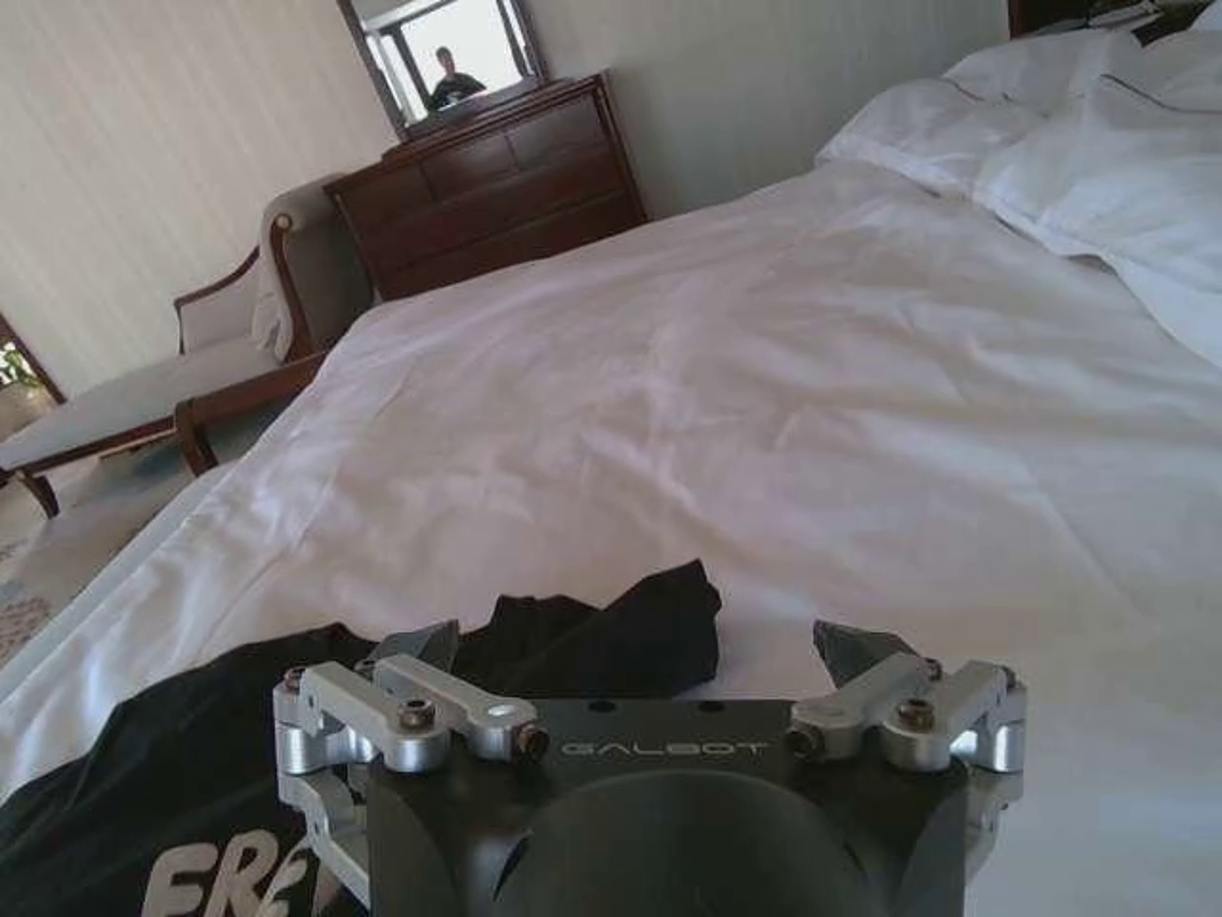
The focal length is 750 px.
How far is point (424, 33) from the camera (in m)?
3.04
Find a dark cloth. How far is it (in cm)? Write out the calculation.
Location: (455, 86)
Edges: (430, 98), (476, 79)
Apparent span = sqrt((476 - 430)^2 + (98 - 79)^2) = 50 px
Actual span: about 21.2 cm
Depth = focal length * actual span / apparent span = 750 * 21.2 / 50 = 318.0 cm
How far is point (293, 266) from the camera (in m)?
2.87
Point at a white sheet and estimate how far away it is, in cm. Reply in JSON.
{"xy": [919, 425], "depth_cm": 58.0}
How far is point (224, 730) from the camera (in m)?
0.53
